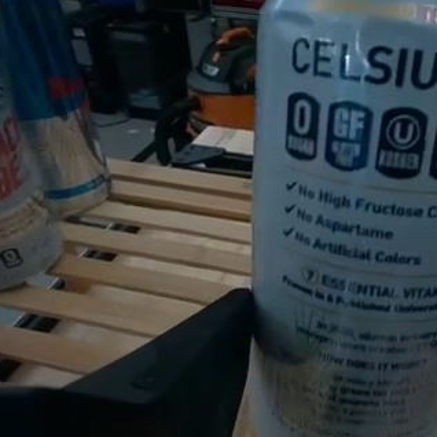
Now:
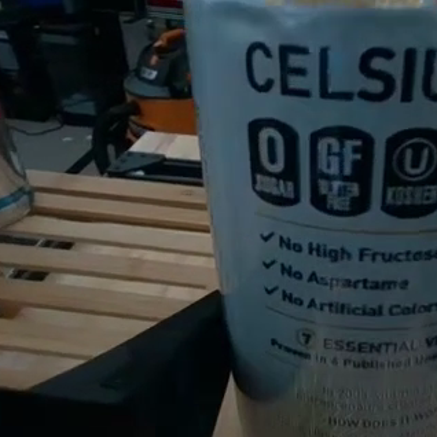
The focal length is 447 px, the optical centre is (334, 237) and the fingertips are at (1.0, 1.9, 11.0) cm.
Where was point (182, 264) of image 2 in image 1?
[236, 253]
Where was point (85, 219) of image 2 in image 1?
[154, 206]
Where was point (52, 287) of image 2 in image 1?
[120, 268]
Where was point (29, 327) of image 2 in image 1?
[99, 303]
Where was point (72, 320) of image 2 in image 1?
[136, 300]
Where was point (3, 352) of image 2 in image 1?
[76, 324]
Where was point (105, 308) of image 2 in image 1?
[165, 290]
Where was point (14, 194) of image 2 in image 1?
[95, 180]
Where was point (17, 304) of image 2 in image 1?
[90, 281]
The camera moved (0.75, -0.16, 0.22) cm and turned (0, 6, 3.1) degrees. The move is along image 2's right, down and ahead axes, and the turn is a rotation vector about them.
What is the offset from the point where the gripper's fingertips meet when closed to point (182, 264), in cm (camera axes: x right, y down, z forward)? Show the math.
Match in image 1: (236, 253)
Lens distortion: small, but the parallax is too slight for a reliable depth
Depth ≈ 25.8 cm
Right of the camera = (x - centre x) * depth / focal length = (182 - 334) * 25.8 / 447 = -8.8 cm
Down from the camera = (y - centre y) * depth / focal length = (264 - 237) * 25.8 / 447 = 1.6 cm
Offset = (right, down, depth) - fingertips = (-8.8, 1.6, 25.8) - (1.0, 1.9, 11.0) = (-9.8, -0.3, 14.8) cm
Would the fingertips close on that exact spot? no
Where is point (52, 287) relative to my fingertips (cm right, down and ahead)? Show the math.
Match in image 1: (120, 268)
Lens distortion: small, but the parallax is too slight for a reliable depth
Depth ≈ 23.5 cm
Right of the camera ≈ -15.0 cm
Down from the camera ≈ 2.7 cm
Offset = (right, down, depth) - fingertips = (-15.0, 2.7, 23.5) - (1.0, 1.9, 11.0) = (-16.0, 0.8, 12.5) cm
Would the fingertips close on that exact spot? no
